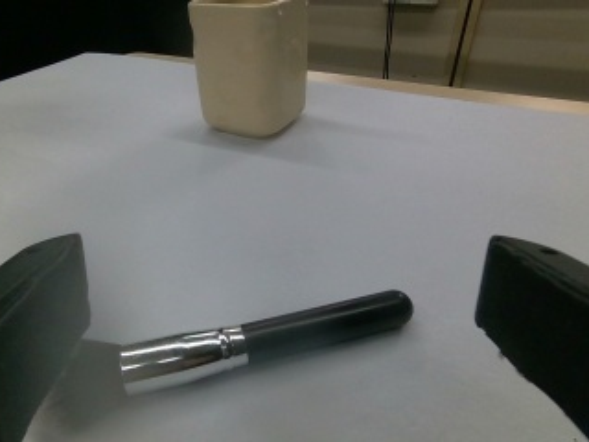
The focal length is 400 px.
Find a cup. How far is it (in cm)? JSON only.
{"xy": [249, 32], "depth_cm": 30.0}
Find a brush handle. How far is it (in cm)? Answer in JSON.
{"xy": [306, 330], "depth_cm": 17.3}
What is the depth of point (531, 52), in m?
1.23
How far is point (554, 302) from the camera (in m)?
0.07
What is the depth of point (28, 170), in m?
0.34
